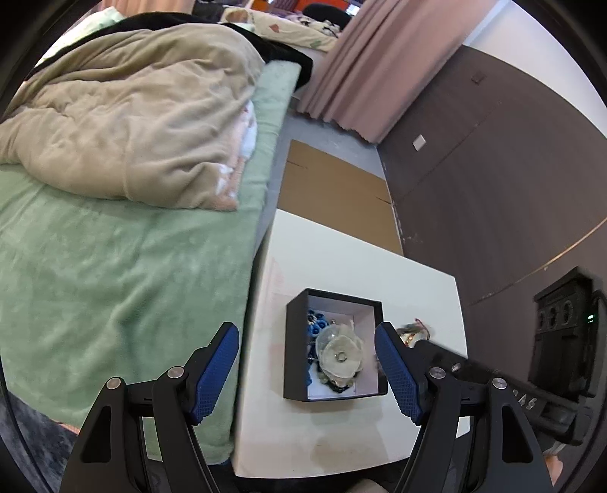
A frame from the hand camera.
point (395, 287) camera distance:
386 mm.
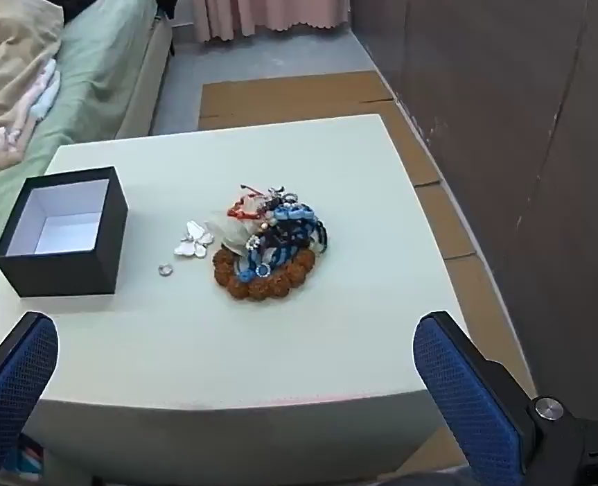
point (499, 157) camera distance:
829 mm.
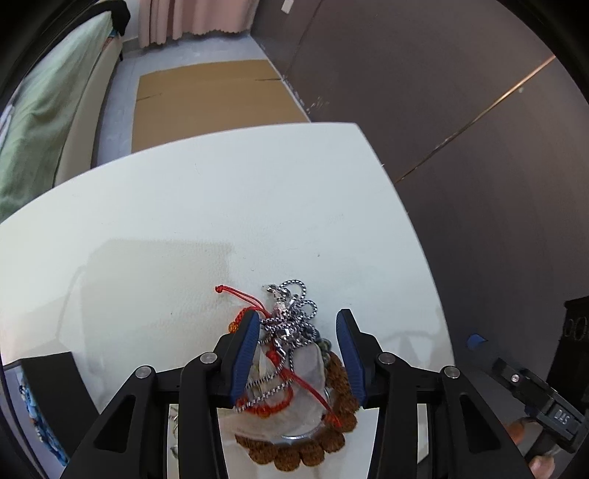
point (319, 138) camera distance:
194 mm.
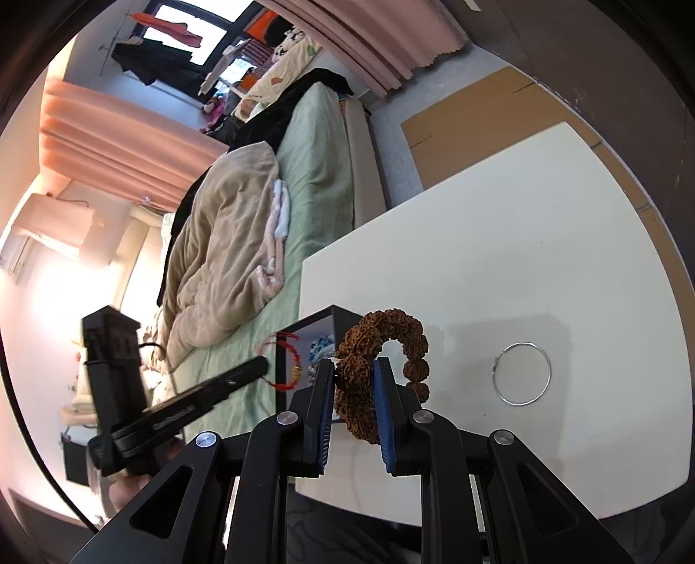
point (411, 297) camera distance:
277 mm.
